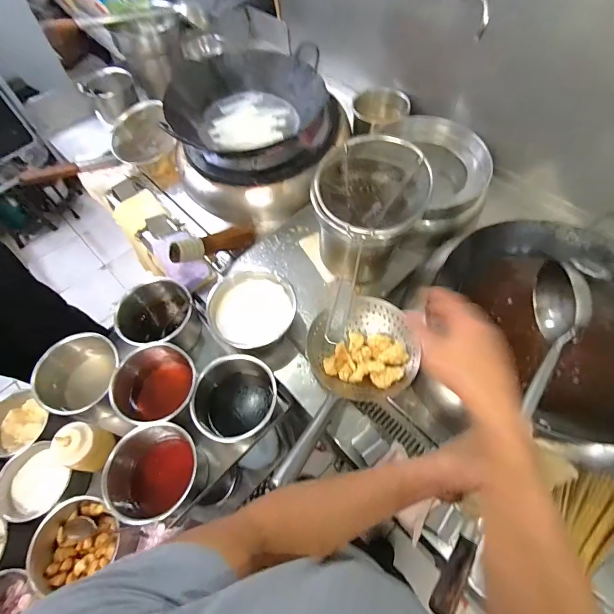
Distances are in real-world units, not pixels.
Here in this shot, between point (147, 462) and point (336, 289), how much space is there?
531 mm

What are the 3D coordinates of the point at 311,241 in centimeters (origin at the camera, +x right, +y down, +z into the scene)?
(1.1, -17.1, 93.9)

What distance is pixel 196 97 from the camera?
104.2 cm

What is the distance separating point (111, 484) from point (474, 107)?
1.227 metres

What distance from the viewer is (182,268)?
866 millimetres

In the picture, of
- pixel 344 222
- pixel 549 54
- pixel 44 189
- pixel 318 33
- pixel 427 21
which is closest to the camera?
pixel 344 222

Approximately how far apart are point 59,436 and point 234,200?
717 millimetres

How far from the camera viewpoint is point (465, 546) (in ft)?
1.330

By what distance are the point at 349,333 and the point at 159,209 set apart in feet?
2.084

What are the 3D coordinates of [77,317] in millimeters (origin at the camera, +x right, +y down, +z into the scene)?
(-783, 36, 1228)

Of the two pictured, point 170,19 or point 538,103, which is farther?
point 170,19

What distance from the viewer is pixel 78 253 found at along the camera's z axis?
185.7 centimetres

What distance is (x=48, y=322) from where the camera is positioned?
3.636ft

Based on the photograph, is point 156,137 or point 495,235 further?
point 156,137

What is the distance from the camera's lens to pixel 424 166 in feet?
2.449

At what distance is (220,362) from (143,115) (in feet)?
2.901

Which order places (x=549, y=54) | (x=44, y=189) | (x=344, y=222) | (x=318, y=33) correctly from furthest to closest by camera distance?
(x=44, y=189) → (x=318, y=33) → (x=549, y=54) → (x=344, y=222)

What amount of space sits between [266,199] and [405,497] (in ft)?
2.665

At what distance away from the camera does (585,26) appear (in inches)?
28.54

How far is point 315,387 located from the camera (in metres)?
0.747

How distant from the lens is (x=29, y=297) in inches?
39.50

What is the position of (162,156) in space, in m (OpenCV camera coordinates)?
(-0.432, -0.450, 1.074)

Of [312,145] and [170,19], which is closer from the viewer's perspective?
[312,145]
